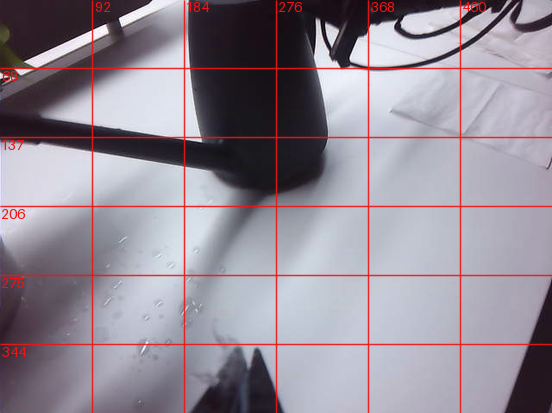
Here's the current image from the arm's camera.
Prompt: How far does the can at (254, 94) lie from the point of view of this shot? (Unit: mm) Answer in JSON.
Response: {"value_mm": 355}

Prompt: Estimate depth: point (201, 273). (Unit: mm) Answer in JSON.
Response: {"value_mm": 352}

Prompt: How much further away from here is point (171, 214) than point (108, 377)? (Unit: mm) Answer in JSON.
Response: {"value_mm": 103}

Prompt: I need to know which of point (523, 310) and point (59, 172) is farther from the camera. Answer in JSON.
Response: {"value": "point (59, 172)"}

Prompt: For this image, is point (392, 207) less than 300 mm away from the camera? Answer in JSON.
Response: {"value": false}

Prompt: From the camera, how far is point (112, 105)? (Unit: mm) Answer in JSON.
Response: {"value_mm": 530}

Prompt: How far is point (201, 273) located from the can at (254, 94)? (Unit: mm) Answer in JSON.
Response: {"value_mm": 170}

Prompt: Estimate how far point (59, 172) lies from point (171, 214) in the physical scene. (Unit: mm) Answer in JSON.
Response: {"value_mm": 155}

